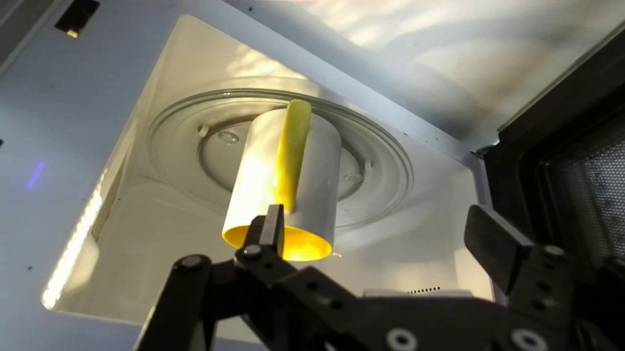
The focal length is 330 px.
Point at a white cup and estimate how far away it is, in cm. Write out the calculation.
Location: (317, 185)
Edge pixels: (239, 166), (337, 191)
Span in the image = sqrt((337 - 239)**2 + (191 - 166)**2) = 101 px
Physical span ~ 7.7 cm
Distance = focal length * physical span / span in the image = 330 * 7.7 / 101 = 25.2 cm
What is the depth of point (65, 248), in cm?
13.1
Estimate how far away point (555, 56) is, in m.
0.253
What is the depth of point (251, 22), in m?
0.236
